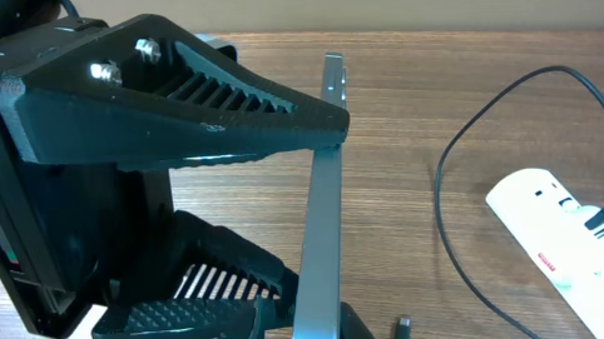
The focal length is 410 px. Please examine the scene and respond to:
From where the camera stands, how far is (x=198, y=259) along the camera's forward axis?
17.2 cm

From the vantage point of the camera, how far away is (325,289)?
78mm

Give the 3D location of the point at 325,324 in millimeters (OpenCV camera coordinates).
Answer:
(4, 28, 73)

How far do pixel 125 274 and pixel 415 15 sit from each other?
492 millimetres

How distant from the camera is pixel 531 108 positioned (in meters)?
0.465

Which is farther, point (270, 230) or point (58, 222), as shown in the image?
point (270, 230)

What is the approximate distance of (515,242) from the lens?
39.4cm

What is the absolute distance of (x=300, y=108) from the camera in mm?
116

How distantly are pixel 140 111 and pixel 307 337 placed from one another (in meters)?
0.064

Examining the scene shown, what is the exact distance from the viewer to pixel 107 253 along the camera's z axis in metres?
0.148

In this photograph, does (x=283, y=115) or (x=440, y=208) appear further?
(x=440, y=208)

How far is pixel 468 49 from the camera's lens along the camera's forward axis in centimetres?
51.5

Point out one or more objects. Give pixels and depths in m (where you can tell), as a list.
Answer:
- socket (589,254): 0.325 m
- charger cable (486,108)

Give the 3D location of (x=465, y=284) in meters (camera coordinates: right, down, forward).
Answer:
(0.152, 0.107, 0.378)

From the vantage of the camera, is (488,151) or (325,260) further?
(488,151)

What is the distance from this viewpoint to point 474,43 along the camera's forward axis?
519 millimetres

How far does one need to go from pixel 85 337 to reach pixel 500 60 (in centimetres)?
55.3

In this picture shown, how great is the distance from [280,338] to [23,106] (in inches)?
12.93
